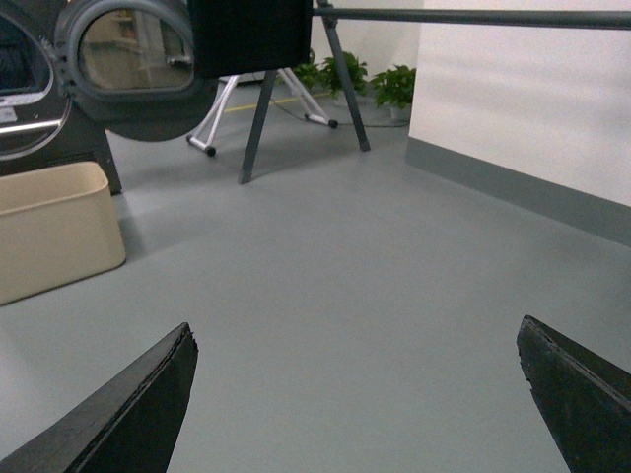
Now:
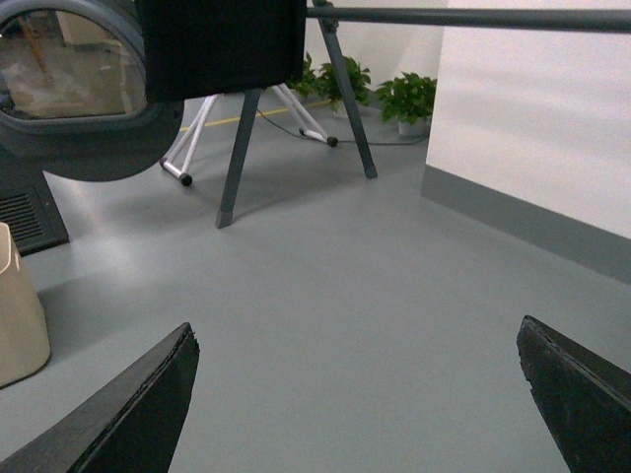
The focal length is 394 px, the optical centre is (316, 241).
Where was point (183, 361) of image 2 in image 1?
on the gripper
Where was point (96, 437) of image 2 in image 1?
on the gripper
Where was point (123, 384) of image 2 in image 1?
on the gripper
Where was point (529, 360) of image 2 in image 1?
on the gripper
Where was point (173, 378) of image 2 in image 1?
on the gripper
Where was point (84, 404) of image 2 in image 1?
on the gripper
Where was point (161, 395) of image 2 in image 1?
on the gripper
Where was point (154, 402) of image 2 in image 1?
on the gripper
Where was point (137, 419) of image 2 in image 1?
on the gripper
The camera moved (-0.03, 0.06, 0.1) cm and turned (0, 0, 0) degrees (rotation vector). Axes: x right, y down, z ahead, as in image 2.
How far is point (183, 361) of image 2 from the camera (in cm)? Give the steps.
Match in image 1: it moves with the camera, so can't triangulate
Depth by eye ≈ 9.0 cm
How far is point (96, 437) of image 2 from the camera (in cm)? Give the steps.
Match in image 1: it moves with the camera, so can't triangulate
Depth by eye ≈ 6.3 cm
